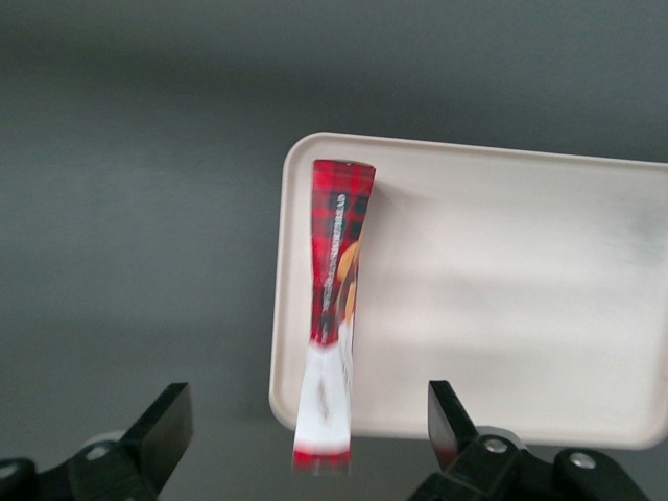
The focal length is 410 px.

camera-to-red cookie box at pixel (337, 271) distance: 26.2 cm
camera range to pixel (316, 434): 26.9 cm
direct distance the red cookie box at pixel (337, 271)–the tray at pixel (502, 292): 19.2 cm
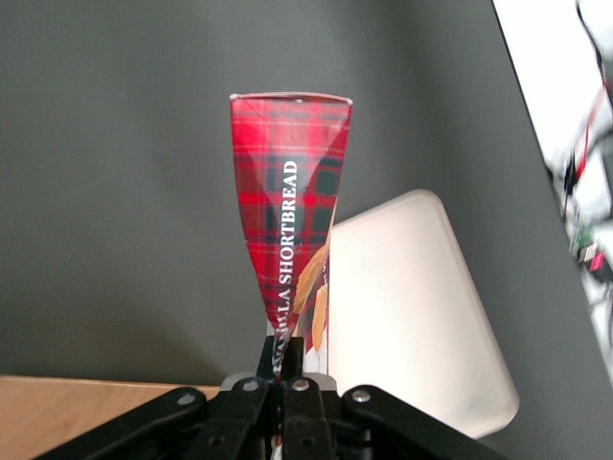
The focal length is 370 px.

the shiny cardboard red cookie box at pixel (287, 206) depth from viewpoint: 11.7 cm
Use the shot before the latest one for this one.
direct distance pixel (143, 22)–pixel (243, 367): 31.7 cm
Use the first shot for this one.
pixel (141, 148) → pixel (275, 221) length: 13.5 cm
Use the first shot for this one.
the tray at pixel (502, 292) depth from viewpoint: 37.5 cm
